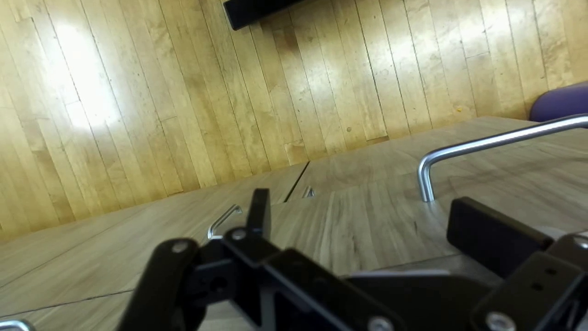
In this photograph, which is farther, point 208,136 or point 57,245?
point 208,136

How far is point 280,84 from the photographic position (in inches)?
40.21

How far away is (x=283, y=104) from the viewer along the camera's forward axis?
103.3cm

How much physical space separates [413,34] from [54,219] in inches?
52.59

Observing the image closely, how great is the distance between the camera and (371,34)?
963 mm

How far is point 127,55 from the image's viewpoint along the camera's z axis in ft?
3.462

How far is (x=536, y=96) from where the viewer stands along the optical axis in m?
0.935

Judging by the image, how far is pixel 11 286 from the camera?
1.653 ft

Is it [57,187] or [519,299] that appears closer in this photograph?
[519,299]

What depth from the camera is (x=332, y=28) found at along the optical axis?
0.973 metres

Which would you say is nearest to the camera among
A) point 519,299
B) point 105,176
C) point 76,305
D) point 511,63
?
point 519,299

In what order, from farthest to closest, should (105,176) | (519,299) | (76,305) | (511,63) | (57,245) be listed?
(105,176) > (511,63) > (57,245) > (76,305) > (519,299)

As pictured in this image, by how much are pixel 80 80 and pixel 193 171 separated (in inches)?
18.36

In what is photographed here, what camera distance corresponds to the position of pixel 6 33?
1.094m

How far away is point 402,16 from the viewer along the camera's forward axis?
94.4cm

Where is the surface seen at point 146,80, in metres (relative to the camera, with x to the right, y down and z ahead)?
(-0.472, -0.269, 1.064)

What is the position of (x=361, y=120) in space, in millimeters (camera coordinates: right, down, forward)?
(197, -137, 1015)

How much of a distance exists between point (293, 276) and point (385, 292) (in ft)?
0.083

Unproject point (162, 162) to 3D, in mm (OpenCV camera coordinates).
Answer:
(-440, -9, 1112)

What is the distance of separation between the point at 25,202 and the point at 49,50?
1.791 ft

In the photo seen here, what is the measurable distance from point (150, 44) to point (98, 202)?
1.862 ft

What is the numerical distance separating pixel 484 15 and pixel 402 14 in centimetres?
21.7
